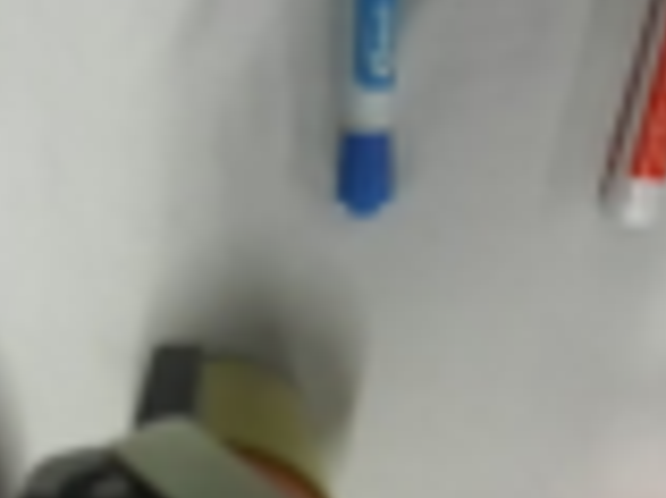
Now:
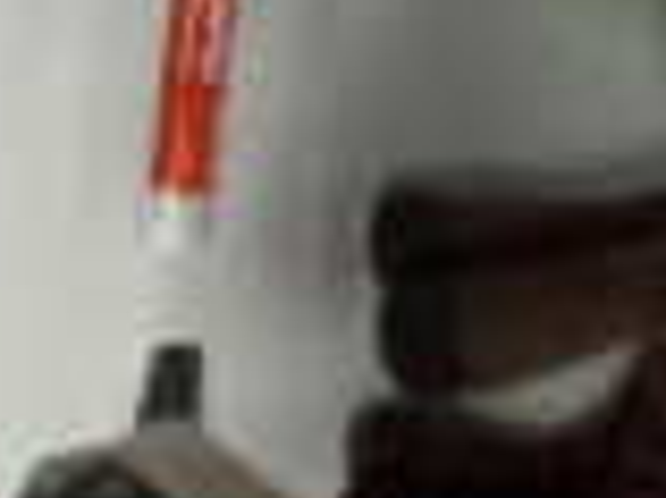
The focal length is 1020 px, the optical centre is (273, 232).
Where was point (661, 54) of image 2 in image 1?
out of view
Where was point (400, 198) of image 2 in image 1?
out of view
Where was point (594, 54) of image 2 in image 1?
out of view
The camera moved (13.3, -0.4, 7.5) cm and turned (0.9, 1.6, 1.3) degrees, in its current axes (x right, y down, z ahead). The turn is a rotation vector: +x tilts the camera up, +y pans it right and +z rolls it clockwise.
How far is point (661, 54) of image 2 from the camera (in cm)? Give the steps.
Same point in image 1: out of view, so can't triangulate
Depth by eye ≈ 25.8 cm
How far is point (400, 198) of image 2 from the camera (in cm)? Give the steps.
Same point in image 1: out of view, so can't triangulate
Depth by eye ≈ 26.0 cm
